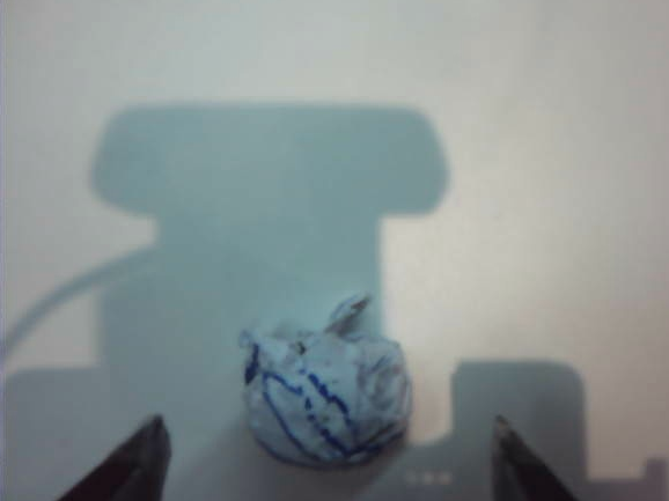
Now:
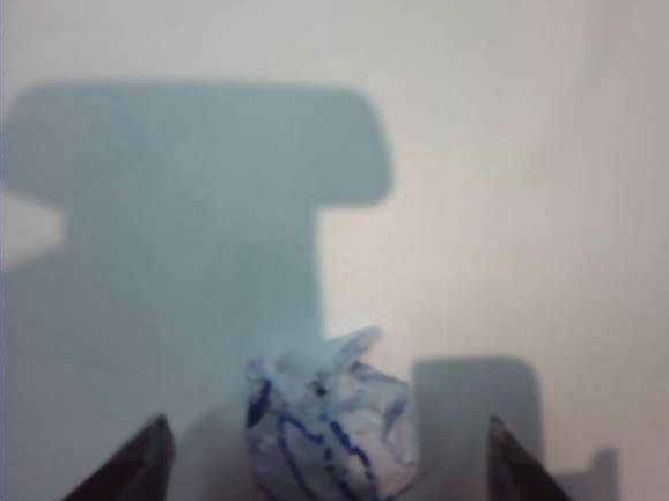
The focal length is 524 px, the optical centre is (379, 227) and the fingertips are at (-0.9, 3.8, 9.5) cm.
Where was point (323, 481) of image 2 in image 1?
[306, 429]
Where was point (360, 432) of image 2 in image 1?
[337, 381]
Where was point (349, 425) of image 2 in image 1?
[326, 376]
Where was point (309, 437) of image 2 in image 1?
[290, 390]
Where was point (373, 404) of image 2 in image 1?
[356, 359]
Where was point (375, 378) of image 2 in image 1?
[364, 340]
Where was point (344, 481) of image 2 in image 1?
[325, 428]
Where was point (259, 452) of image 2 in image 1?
[252, 409]
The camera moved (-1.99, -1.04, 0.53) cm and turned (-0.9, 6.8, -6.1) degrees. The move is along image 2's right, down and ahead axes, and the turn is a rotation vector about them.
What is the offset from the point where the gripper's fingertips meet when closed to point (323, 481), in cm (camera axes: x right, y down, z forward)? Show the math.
Same point in image 1: (306, 429)
Lens distortion: small
With the camera's turn undone = (306, 429) rotated by (0.9, -6.8, 6.1) degrees = (221, 412)
Shift in x = 221 − 323 = -102 px
Pixels from centre = 221 − 379 = -158 px
Depth = (focal length × move right − pixels from centre × move ahead) ÷ shift = (524 × (-1.99) − (-158) × 0.53) ÷ (-102) = (-1042.76 − (-83.74)) ÷ (-102) = -959.02 ÷ (-102) = 9.4 cm
Right of the camera = (x − centre x) × depth ÷ focal length = (323 − 379) × 9.4 ÷ 524 = -1.0 cm
Down from the camera = (y − centre y) × depth ÷ focal length = (481 − 227) × 9.4 ÷ 524 = 4.6 cm
From the fingertips = (right, down, depth) − fingertips = (-1.0, 4.6, 9.4) − (-0.9, 3.8, 9.5) = (-0.1, 0.8, -0.1) cm
If I closed now, would that point be between the fingertips? yes
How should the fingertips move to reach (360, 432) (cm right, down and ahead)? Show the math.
Same point in image 1: (337, 381)
Lens distortion: small
With the camera's turn undone = (337, 381) rotated by (0.9, -6.8, 6.1) degrees = (258, 366)
Shift in x = 258 − 360 = -102 px
Pixels from centre = 258 − 379 = -121 px
Depth = (focal length × move right − pixels from centre × move ahead) ÷ shift = (524 × (-1.99) − (-121) × 0.53) ÷ (-102) = (-1042.76 − (-64.13)) ÷ (-102) = -978.63 ÷ (-102) = 9.6 cm
Right of the camera = (x − centre x) × depth ÷ focal length = (360 − 379) × 9.6 ÷ 524 = -0.3 cm
Down from the camera = (y − centre y) × depth ÷ focal length = (432 − 227) × 9.6 ÷ 524 = 3.8 cm
From the fingertips = (right, down, depth) − fingertips = (-0.3, 3.8, 9.6) − (-0.9, 3.8, 9.5) = (0.6, 0.0, 0.1) cm
If I closed now, would that point be between the fingertips? yes
